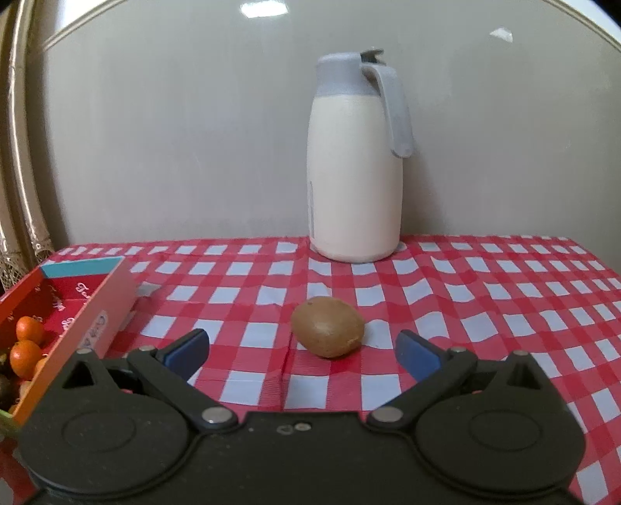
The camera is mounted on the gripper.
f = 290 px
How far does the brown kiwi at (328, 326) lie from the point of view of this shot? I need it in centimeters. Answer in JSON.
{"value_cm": 21.1}
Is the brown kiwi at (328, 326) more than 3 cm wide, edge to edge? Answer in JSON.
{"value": true}
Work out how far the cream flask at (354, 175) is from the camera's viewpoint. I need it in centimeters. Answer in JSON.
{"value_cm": 31.1}
